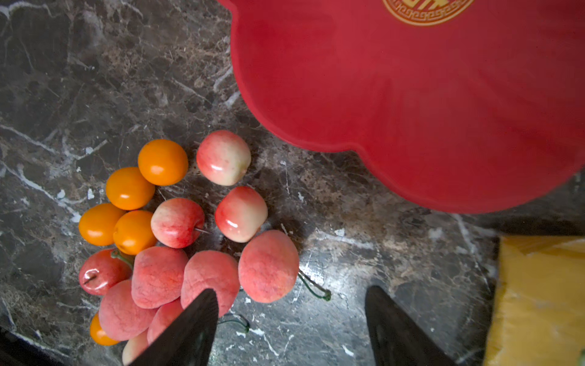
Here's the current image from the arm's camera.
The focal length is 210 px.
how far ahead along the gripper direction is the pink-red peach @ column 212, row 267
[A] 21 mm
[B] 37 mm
B
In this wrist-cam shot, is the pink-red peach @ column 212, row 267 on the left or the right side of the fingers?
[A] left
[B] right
A
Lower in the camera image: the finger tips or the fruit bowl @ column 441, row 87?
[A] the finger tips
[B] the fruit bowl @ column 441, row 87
A
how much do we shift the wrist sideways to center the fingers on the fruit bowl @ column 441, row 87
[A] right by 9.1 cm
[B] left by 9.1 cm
A
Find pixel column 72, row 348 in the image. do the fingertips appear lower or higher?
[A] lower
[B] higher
B
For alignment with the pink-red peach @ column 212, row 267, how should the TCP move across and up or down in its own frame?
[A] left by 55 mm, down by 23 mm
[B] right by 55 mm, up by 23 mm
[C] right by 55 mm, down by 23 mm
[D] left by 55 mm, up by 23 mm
A
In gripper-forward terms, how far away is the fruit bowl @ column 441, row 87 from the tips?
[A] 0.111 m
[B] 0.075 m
B
